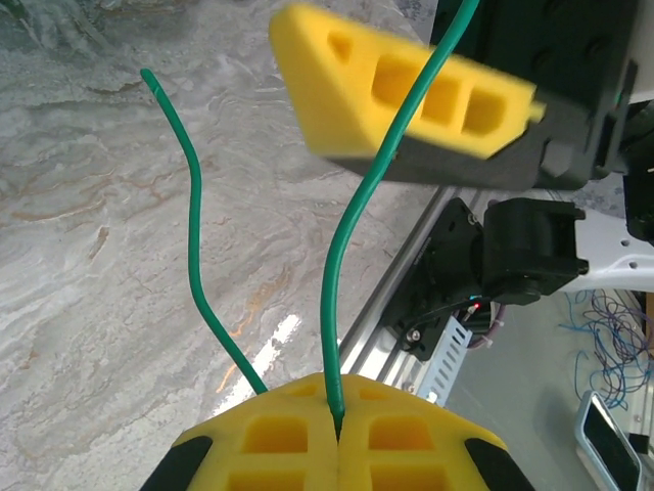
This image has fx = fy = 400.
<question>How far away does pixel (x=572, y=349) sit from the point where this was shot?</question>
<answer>23.1 inches.</answer>
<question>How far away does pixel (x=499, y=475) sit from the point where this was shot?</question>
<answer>2.1 inches.</answer>
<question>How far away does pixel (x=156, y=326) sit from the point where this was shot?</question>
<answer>11.0 inches.</answer>
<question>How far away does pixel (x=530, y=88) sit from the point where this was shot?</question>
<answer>3.8 inches.</answer>
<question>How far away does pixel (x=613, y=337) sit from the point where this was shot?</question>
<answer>26.3 inches.</answer>
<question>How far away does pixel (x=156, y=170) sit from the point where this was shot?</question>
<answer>11.9 inches.</answer>
